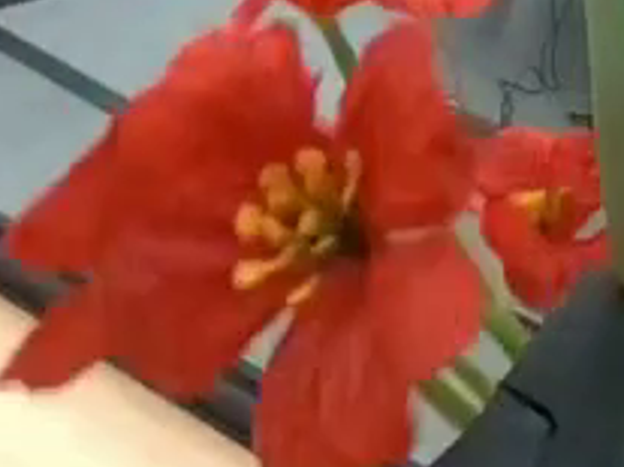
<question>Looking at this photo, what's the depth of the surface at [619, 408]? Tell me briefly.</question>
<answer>About 0.07 m from the camera.</answer>
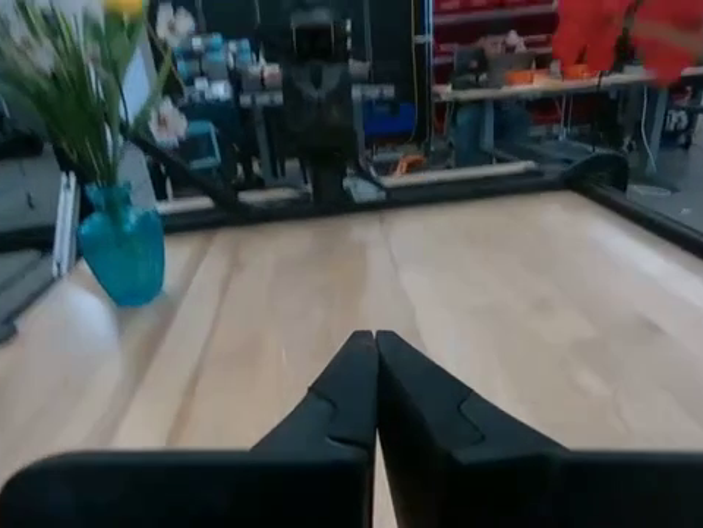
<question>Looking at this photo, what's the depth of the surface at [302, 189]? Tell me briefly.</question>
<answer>About 0.80 m from the camera.</answer>
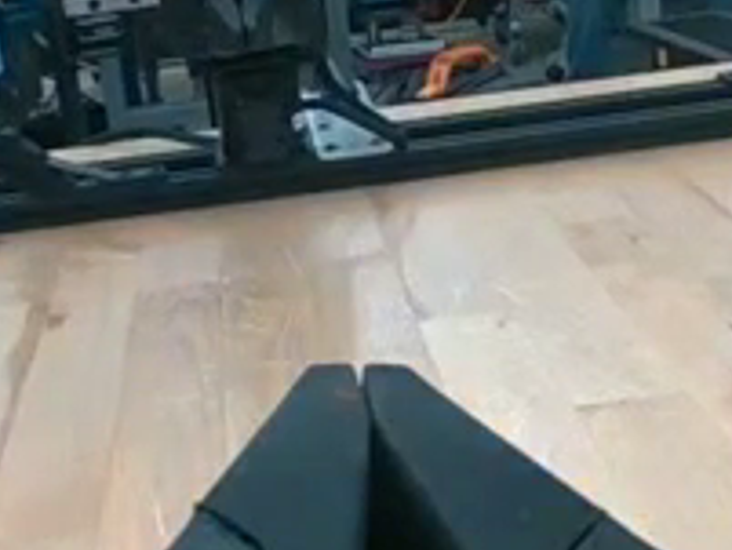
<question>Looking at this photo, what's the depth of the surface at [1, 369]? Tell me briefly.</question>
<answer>About 0.56 m from the camera.</answer>
